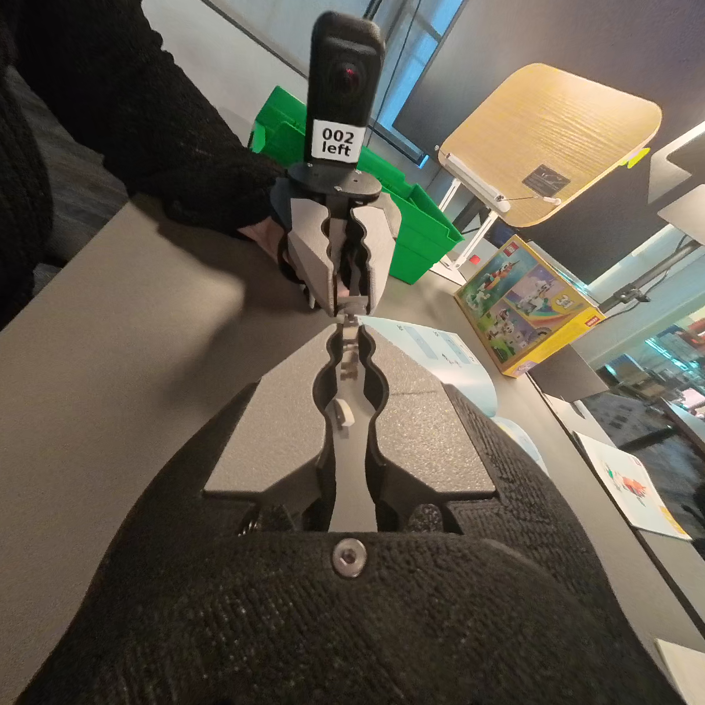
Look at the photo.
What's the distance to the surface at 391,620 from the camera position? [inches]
The surface at 391,620 sits about 1.7 in away.
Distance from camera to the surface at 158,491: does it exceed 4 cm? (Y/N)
Y
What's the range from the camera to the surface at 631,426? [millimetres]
The depth is 1900 mm.
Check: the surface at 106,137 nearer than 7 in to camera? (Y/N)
N
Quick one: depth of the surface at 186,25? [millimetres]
The camera is 1936 mm from the surface at 186,25.
